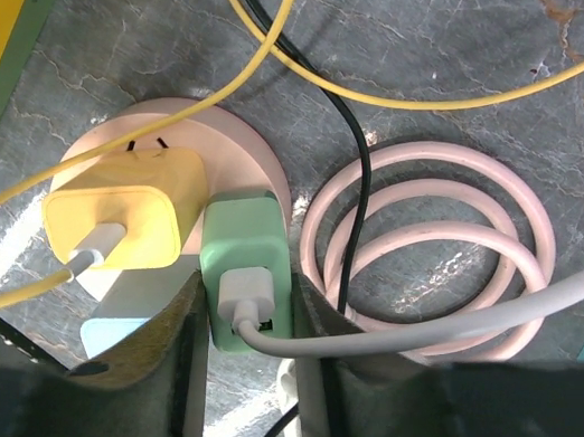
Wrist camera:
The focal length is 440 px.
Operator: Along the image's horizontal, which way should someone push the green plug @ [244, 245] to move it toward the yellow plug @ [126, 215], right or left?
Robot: left
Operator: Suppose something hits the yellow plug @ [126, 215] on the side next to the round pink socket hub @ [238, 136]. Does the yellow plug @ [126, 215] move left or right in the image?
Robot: left
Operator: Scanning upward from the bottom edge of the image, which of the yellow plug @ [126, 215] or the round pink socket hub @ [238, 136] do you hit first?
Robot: the yellow plug
